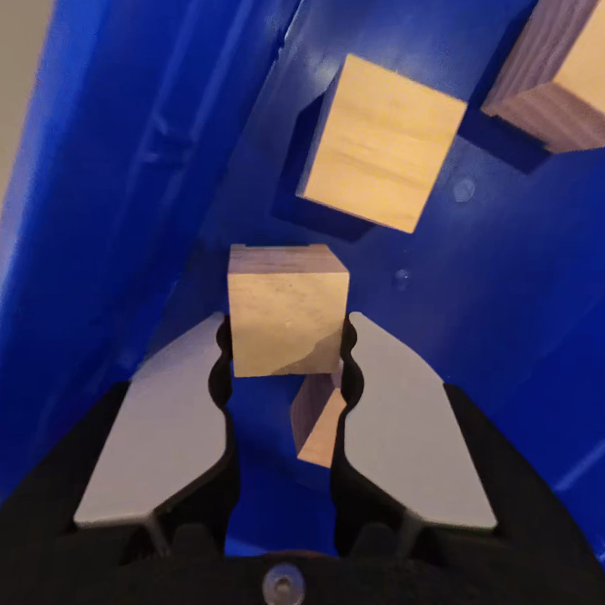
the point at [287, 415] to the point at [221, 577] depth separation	6 inches
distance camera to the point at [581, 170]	6 inches
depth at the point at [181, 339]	4 inches
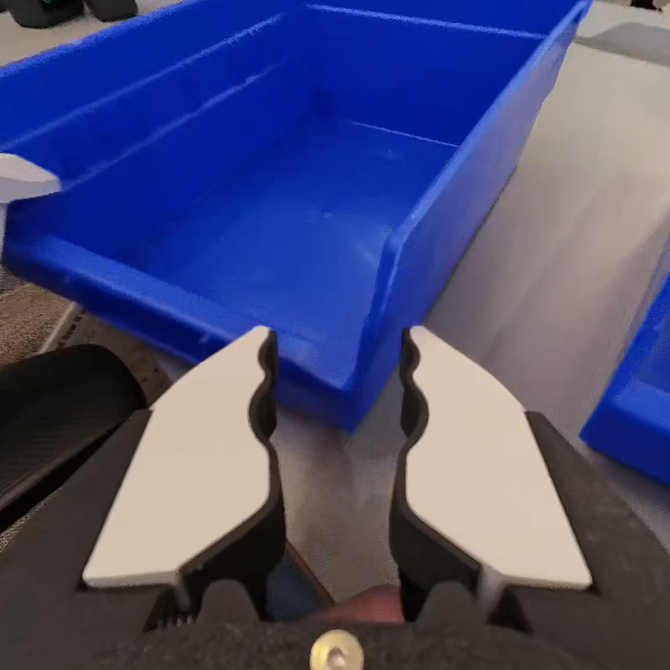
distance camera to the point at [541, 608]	2 inches
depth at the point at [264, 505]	3 inches
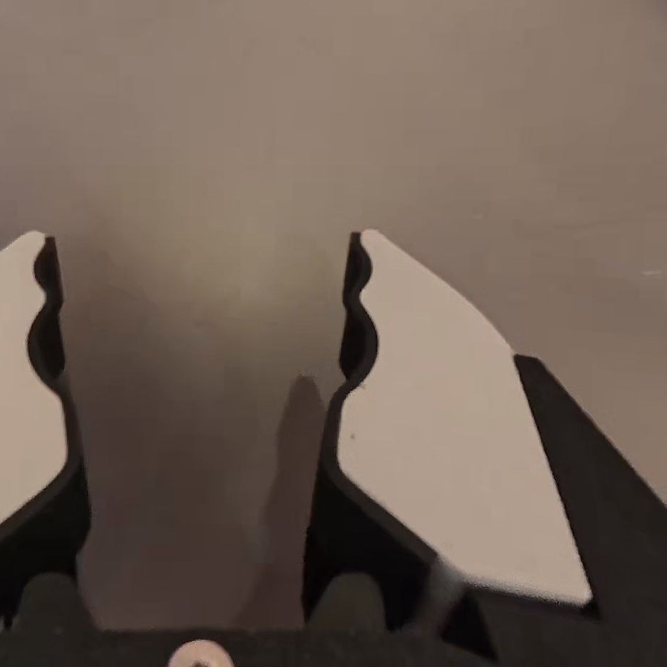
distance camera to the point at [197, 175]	8 inches
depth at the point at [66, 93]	8 inches
